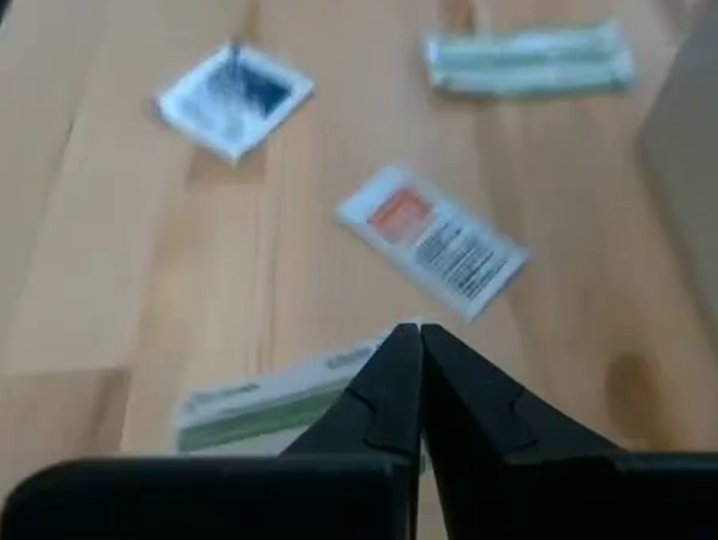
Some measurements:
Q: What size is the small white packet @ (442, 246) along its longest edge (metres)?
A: 0.064 m
